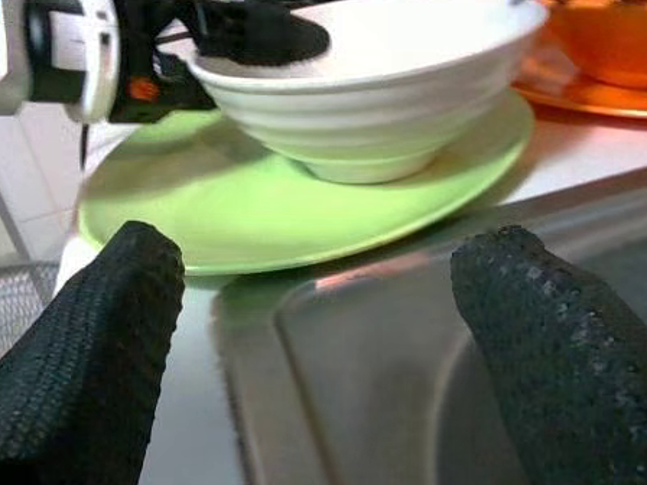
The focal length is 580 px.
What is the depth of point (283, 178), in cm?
29.1
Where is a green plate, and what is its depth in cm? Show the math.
Location: (243, 210)
Edges: (81, 200), (500, 177)
Size in pixels = √((500 - 81)² + (200 - 177)²) = 420 px
Physical size ≈ 19.9 cm
Depth = focal length × physical size / size in pixels = 580 × 19.9 / 420 = 27.5 cm
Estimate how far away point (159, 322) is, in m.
0.089
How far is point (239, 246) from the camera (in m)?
0.236
